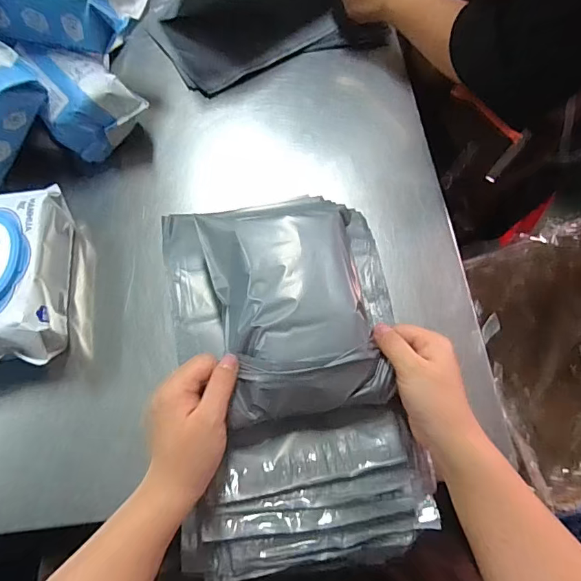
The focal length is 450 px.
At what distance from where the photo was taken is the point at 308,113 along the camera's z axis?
23.85 inches

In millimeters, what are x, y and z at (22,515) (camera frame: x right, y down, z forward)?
(-241, 202, 421)

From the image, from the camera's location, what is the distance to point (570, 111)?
2.027 ft

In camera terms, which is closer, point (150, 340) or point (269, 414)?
point (269, 414)

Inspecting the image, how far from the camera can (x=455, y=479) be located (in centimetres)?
34.7

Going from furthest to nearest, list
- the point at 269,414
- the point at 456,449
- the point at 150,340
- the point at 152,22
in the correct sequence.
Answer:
1. the point at 152,22
2. the point at 150,340
3. the point at 269,414
4. the point at 456,449

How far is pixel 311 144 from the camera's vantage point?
0.58 meters

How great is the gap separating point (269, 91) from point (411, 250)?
305 mm

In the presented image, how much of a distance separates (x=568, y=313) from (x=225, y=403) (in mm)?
924

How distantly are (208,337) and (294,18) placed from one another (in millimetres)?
505

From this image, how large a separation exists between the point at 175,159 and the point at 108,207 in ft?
0.34

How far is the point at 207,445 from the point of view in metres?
0.34

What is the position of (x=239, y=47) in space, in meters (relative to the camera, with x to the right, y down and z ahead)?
(-0.072, -0.349, 0.631)

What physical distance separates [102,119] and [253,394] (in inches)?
14.55

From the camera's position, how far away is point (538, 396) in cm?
109.4

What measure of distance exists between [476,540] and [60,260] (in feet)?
1.55

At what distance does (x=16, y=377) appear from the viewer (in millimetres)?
460

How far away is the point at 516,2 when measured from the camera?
0.48 meters

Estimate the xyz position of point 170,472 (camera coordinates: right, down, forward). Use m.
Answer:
(-0.088, 0.133, 0.338)

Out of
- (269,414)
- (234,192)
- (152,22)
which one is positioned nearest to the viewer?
(269,414)

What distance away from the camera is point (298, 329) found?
1.213 ft

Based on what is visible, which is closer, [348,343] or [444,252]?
[348,343]

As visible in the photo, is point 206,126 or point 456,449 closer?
point 456,449
